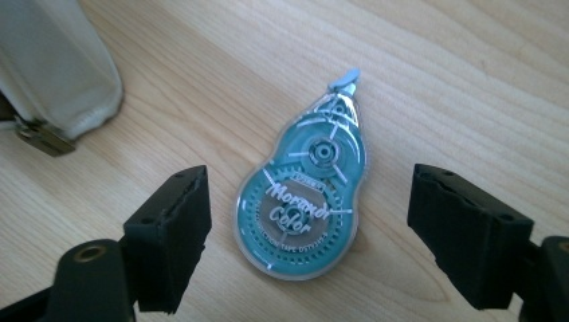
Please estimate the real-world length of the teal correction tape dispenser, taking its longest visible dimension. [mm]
75
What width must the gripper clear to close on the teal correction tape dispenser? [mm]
43
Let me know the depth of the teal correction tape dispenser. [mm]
123
